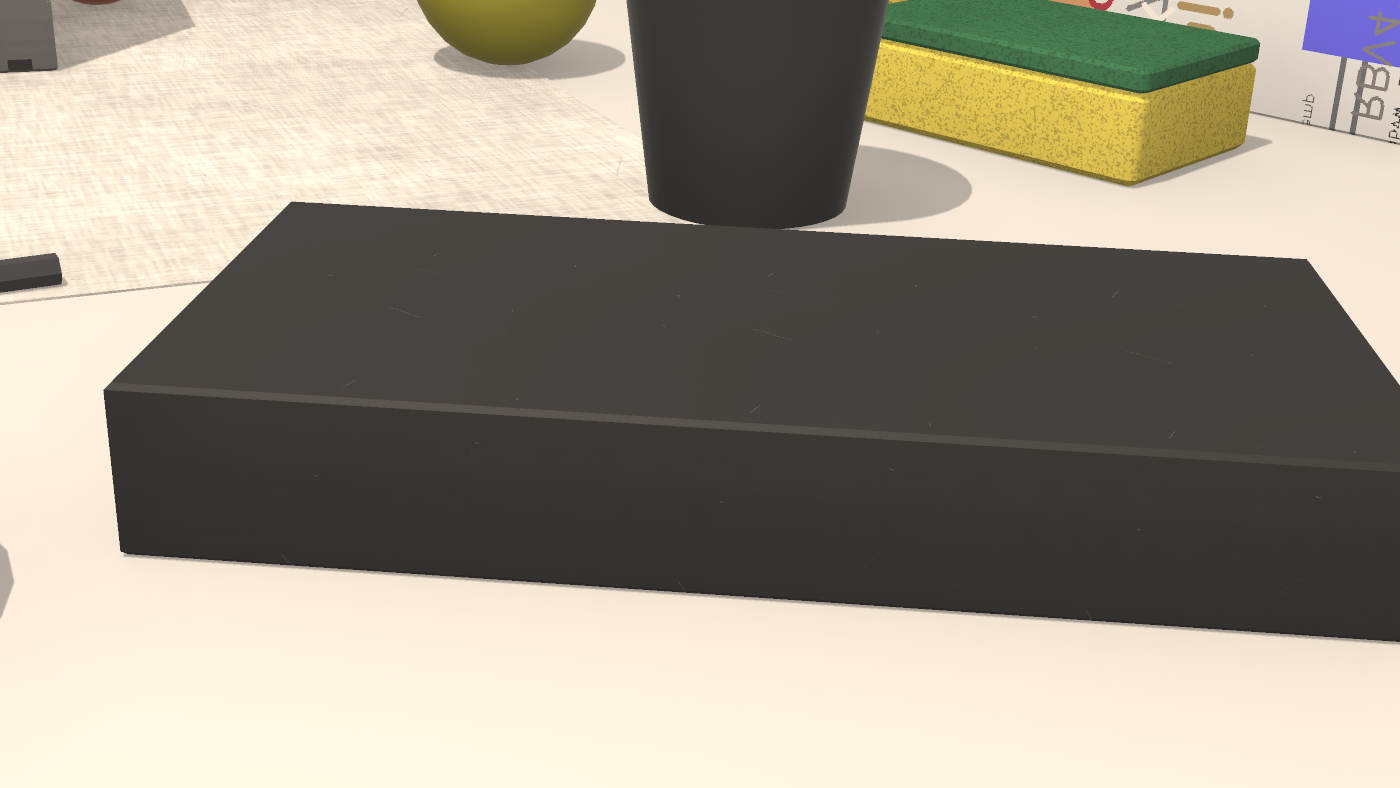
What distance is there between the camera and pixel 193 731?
214mm

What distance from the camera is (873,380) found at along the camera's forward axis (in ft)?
0.830

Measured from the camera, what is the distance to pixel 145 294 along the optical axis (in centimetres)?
35.1

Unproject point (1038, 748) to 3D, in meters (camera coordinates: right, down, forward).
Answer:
(0.041, 0.043, 0.217)

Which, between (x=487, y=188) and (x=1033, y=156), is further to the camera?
(x=1033, y=156)

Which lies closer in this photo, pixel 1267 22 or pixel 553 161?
pixel 553 161

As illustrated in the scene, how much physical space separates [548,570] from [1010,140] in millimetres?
254

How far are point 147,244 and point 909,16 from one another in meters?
0.216

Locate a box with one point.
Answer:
(774,420)

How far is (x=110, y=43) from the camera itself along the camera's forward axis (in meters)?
0.551

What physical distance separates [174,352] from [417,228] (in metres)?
0.066

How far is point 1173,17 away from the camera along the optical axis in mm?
529

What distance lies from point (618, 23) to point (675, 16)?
232mm

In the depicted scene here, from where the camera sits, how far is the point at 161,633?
0.234 m

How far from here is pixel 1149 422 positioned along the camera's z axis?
24.3 cm

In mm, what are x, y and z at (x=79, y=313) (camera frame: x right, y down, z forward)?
(-119, -15, 340)

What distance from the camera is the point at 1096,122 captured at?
44.4cm

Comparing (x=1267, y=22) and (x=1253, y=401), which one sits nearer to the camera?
(x=1253, y=401)
